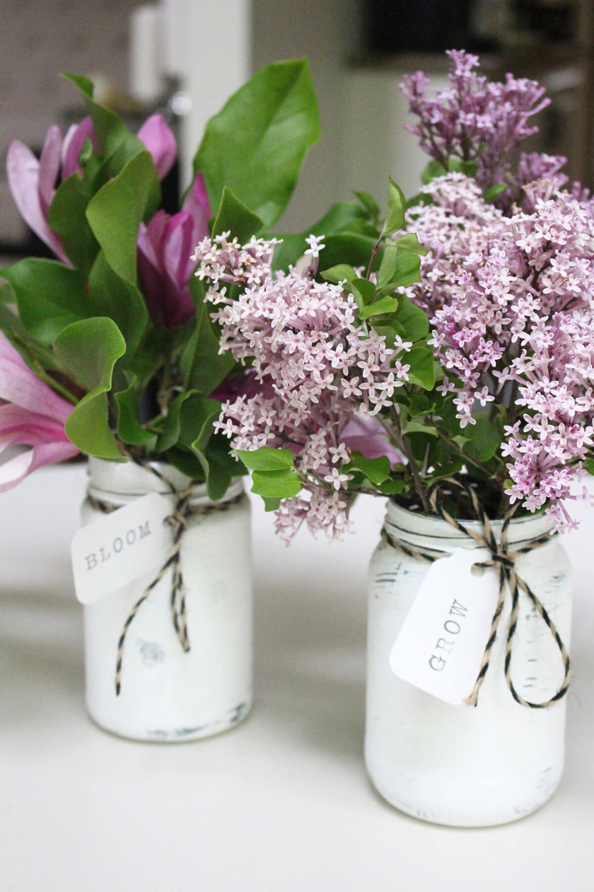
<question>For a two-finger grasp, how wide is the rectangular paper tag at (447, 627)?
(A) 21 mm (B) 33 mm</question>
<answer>B</answer>
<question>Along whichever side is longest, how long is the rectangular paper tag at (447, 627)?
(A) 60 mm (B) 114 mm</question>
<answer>A</answer>
